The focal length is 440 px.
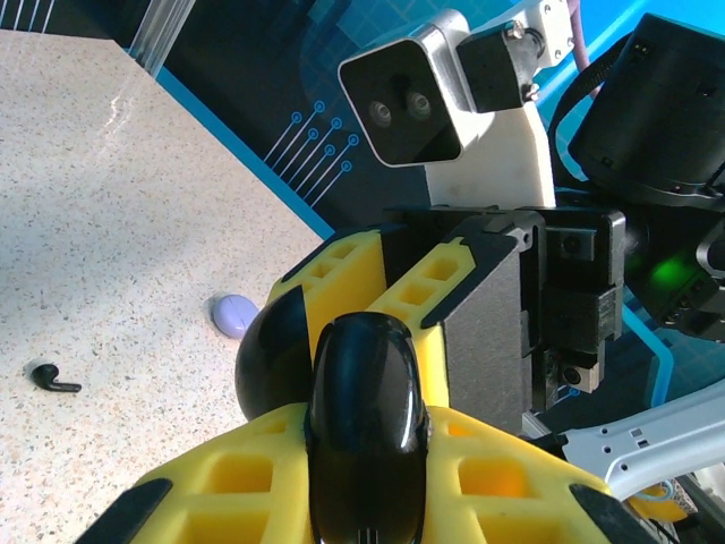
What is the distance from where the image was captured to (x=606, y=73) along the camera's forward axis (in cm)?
18.4

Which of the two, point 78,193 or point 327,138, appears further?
point 327,138

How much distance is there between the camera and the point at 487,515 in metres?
0.057

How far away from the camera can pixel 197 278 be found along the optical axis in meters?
0.467

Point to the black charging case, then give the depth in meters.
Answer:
[368,391], 0.072 meters

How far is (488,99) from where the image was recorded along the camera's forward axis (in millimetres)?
136

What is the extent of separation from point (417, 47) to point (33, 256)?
14.80 inches

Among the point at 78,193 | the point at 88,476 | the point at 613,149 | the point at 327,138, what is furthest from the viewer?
the point at 327,138

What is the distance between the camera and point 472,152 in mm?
162

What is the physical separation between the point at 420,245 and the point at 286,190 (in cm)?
60.0

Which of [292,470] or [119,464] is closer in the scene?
[292,470]

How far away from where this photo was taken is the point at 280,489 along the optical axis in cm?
6.3

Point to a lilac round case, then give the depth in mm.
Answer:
[235,314], 442 mm

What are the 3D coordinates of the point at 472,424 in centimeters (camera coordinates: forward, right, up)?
(7.9, 2.0, -2.8)

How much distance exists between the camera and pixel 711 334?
0.691ft

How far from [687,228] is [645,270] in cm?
2.9

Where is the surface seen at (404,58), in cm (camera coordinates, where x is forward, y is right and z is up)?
(13.2, 1.3, 6.4)

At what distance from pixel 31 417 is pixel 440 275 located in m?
0.307

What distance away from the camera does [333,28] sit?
0.636 metres
